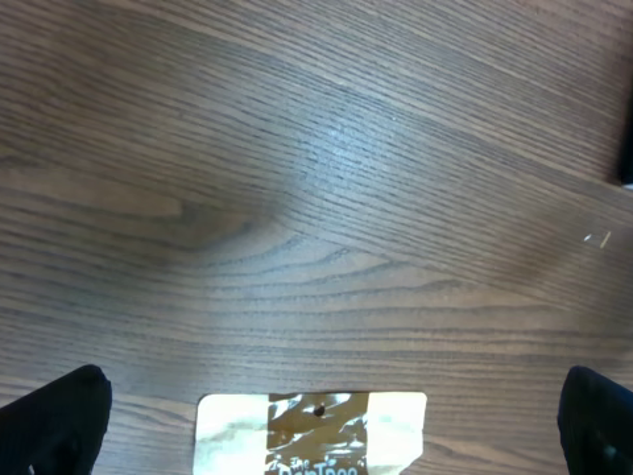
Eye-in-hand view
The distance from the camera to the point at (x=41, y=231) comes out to 230mm.
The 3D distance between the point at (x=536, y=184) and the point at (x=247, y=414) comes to 248mm.
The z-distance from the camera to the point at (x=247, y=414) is 281mm.
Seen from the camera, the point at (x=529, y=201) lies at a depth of 290mm.
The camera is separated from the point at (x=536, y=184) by 288mm.
